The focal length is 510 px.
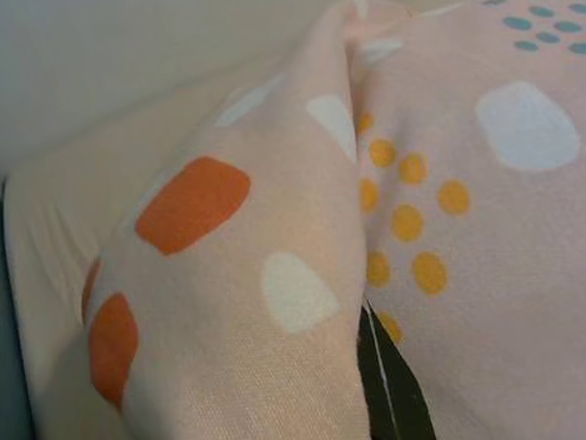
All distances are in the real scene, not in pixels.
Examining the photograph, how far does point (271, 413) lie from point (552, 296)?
0.055 m

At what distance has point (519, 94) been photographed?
0.111 m

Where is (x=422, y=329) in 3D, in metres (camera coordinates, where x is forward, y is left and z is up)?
(0.093, -0.023, -0.020)

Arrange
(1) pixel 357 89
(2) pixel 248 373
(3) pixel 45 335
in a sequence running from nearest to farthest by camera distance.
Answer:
(2) pixel 248 373, (1) pixel 357 89, (3) pixel 45 335

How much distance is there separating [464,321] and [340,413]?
36 mm

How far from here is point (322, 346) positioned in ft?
0.230

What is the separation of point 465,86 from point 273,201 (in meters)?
0.060

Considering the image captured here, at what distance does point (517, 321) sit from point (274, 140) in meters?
0.053

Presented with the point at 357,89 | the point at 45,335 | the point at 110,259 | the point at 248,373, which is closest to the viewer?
the point at 248,373

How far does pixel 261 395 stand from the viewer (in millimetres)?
64

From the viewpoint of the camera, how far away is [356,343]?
7.6 centimetres

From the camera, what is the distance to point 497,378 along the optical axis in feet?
0.284

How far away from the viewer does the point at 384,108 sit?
0.388ft

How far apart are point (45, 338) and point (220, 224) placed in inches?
22.50

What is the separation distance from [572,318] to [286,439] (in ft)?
0.180

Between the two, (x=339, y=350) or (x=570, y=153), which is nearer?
(x=339, y=350)

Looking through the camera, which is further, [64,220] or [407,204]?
[64,220]

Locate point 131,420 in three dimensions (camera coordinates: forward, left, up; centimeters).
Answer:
(7.4, 2.4, -3.0)

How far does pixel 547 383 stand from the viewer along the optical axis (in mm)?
84

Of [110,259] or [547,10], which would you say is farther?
[547,10]

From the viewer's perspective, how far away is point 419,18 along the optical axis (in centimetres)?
15.2

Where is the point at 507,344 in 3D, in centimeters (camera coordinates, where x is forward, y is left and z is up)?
(8.9, -3.6, -2.1)

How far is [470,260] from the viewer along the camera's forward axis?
96 mm
